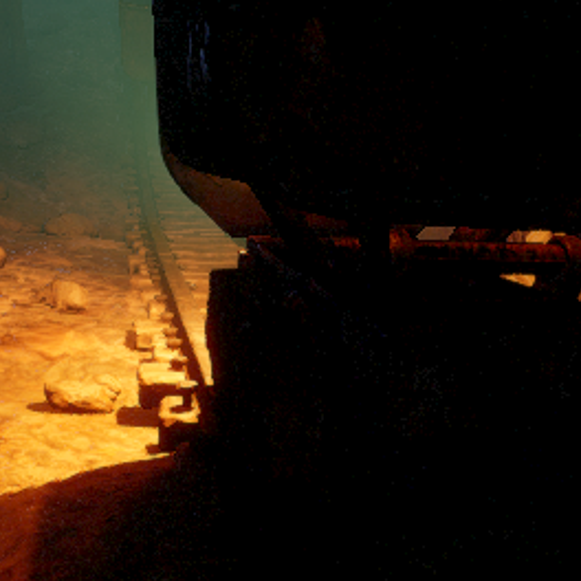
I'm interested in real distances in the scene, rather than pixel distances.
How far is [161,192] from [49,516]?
691cm

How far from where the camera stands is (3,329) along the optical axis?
3398mm

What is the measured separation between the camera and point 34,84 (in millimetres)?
10247

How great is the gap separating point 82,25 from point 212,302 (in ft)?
40.0

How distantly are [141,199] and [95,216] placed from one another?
1.67 ft

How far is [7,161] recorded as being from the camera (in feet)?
28.1

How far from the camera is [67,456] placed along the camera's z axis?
2025 millimetres

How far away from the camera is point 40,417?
2.53 metres

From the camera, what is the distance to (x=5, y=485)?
184 cm

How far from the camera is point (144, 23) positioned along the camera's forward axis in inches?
346

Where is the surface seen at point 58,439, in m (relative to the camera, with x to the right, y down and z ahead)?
(-0.71, 0.48, 2.24)

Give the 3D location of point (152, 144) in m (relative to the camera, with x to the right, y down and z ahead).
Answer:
(-1.58, -1.63, 9.36)

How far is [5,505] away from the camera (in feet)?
5.56

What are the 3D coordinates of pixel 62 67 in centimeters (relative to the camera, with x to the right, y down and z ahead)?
(-320, -305, 1171)

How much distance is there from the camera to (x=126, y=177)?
8.69m
